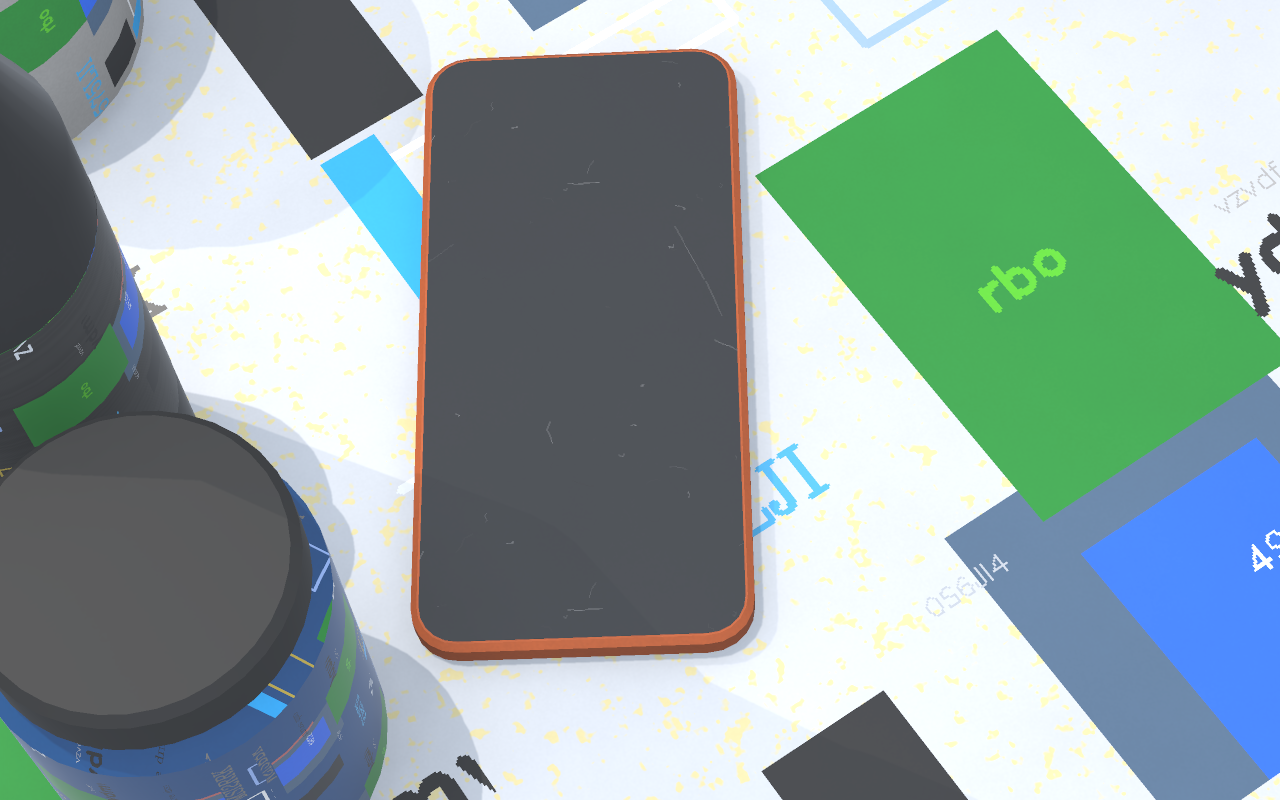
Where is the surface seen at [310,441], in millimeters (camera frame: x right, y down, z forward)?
(-77, 10, 627)

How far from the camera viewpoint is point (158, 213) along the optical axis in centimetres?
65.9

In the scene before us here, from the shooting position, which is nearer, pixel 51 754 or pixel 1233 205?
pixel 51 754

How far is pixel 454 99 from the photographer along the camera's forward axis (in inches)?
25.97

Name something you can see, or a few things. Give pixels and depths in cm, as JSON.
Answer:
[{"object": "jar", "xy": [178, 622], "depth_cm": 49.7}]

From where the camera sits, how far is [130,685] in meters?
0.492

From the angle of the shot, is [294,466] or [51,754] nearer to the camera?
[51,754]

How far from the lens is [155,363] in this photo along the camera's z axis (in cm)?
56.7

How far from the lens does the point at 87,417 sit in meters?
0.544

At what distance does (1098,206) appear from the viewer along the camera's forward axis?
0.644m

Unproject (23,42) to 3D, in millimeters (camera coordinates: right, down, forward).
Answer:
(-144, -84, 626)

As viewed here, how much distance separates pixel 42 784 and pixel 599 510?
0.137 meters

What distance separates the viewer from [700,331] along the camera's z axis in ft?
2.051

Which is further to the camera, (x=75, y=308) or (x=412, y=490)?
(x=412, y=490)

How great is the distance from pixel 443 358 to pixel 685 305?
0.058 m

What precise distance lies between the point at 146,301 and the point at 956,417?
197mm

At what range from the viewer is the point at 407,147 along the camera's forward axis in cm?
66.4

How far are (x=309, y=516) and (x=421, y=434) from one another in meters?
0.092
